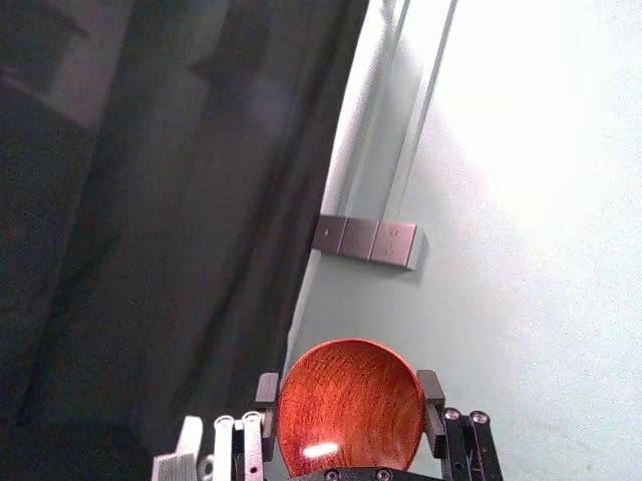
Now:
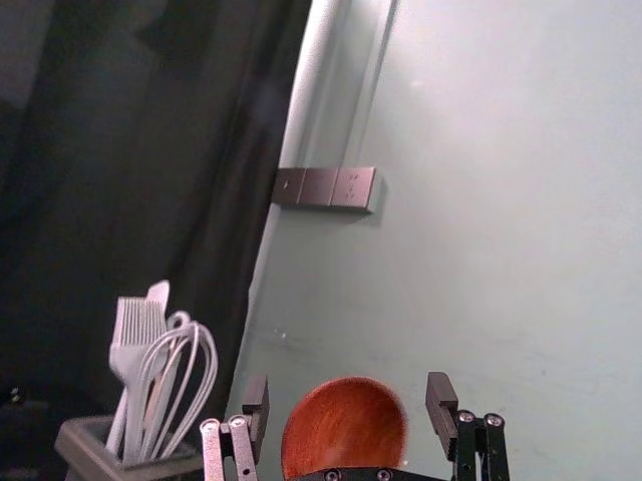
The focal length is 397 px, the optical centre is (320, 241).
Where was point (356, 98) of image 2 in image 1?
[399, 148]
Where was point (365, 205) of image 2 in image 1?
[405, 264]
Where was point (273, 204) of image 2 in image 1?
[313, 250]
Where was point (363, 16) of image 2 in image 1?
[409, 62]
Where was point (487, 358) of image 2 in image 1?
[524, 441]
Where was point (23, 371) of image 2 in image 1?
[81, 411]
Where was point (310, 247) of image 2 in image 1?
[348, 297]
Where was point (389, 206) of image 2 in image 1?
[429, 266]
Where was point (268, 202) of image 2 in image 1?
[309, 248]
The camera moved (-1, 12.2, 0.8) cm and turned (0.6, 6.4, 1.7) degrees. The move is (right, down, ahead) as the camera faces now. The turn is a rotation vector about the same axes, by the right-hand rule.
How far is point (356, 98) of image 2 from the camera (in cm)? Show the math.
In image 1: (399, 148)
Lens distortion: small
Corrected for the turn = (399, 148) rotated by (-0.6, -6.4, -1.7) degrees = (351, 152)
Parallax in y = 152 - 98 = 54 px
Pixels from centre = 152 - 241 = -89 px
Depth = (focal length × move down - pixels from centre × move ahead) / parallax = (397 × 12.2 - (-89) × 0.8) / 54 = (4843.4 - (-71.2)) / 54 = 4914.6 / 54 = 91.0 cm
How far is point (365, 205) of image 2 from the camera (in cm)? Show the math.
In image 1: (405, 264)
Lens distortion: small
Corrected for the turn = (405, 264) rotated by (-0.6, -6.4, -1.7) degrees = (360, 266)
Parallax in y = 266 - 205 = 61 px
Pixels from centre = 266 - 241 = 25 px
Depth = (focal length × move down - pixels from centre × move ahead) / parallax = (397 × 12.2 - 25 × 0.8) / 61 = (4843.4 - 20) / 61 = 4823.4 / 61 = 79.1 cm
